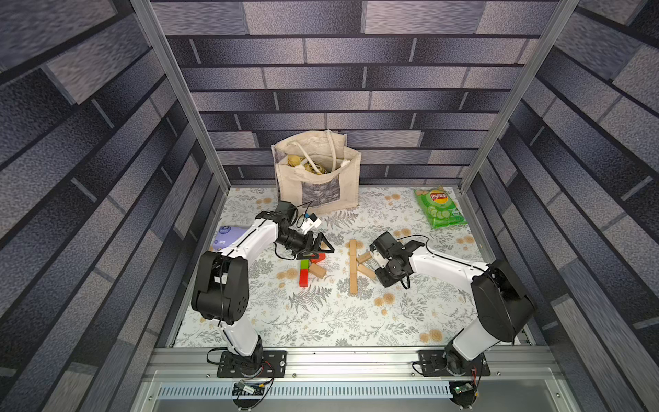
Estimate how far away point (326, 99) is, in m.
0.94
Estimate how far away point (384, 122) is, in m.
1.02
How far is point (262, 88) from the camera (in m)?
0.90
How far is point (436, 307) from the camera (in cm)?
86.6
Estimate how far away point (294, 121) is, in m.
1.01
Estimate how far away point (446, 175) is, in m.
1.23
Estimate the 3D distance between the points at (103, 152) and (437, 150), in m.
1.16
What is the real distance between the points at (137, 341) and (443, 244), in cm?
108.9
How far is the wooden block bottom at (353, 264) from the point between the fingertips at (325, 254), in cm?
16.9
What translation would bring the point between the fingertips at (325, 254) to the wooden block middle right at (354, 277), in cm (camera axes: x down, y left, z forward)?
10.1, -10.3, 8.4
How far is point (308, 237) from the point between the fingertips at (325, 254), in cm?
10.8
